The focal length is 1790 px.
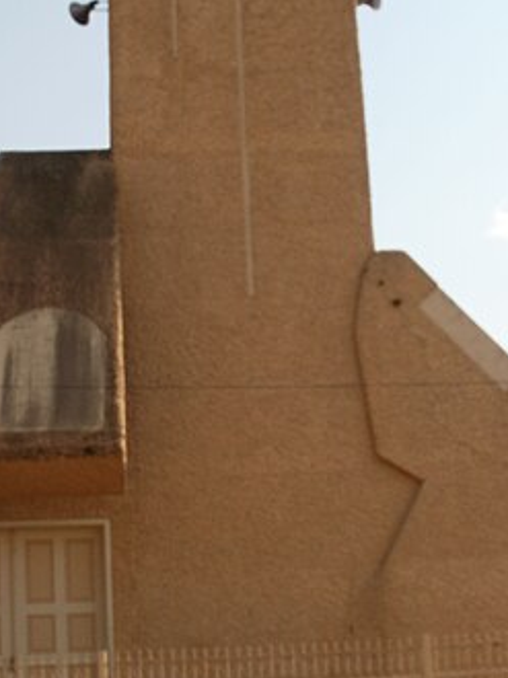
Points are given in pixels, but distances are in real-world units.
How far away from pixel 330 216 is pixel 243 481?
8.84 feet

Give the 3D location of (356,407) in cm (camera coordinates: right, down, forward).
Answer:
(95, 64, 1657)

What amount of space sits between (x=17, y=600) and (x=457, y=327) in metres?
4.75

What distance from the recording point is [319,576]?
16264 millimetres

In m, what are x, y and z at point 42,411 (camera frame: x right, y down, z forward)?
(-1.77, 0.61, 14.94)

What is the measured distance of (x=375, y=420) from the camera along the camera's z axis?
16.4 m

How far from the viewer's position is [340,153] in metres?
17.2

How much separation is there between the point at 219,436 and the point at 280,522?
0.97 meters

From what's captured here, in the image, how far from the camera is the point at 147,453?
1629 centimetres

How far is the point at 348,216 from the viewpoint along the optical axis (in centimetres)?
1706

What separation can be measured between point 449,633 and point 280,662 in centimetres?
194

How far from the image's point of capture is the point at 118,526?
1615 centimetres

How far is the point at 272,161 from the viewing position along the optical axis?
1712 centimetres

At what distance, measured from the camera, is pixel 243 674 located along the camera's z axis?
1580cm

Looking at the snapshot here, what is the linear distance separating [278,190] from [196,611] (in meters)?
4.06

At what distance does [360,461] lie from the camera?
1648cm

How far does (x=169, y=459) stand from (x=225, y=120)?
11.0 feet

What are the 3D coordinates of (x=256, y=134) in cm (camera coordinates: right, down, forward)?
(2, -197, 1717)
